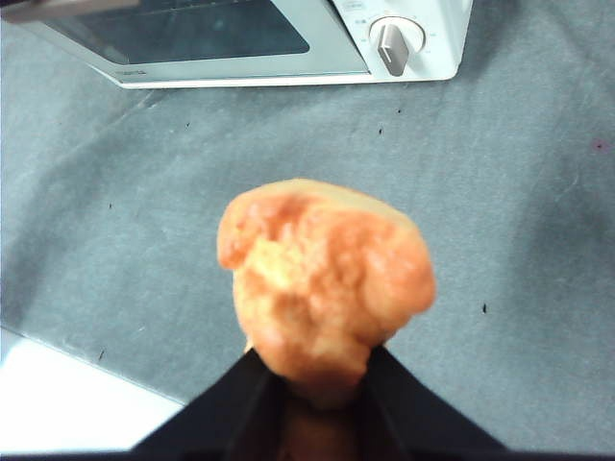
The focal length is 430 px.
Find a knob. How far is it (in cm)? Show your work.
Position in the image: (398, 37)
Edges: (379, 53), (421, 29)
Size in the image = sqrt((421 - 379)^2 + (53 - 29)^2) = 48 px
True size ≈ 3.0 cm
Depth = focal length * true size / size in the image = 430 * 3.0 / 48 = 26.9 cm
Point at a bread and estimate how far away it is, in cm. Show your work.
Position in the image: (330, 264)
Edges: (229, 203), (389, 337)
Size in the image = sqrt((389 - 229)^2 + (337 - 203)^2) = 209 px
True size ≈ 4.5 cm
Depth = focal length * true size / size in the image = 430 * 4.5 / 209 = 9.3 cm
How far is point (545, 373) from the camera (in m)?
0.264
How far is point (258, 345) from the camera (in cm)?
8.6
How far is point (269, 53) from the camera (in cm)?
35.5
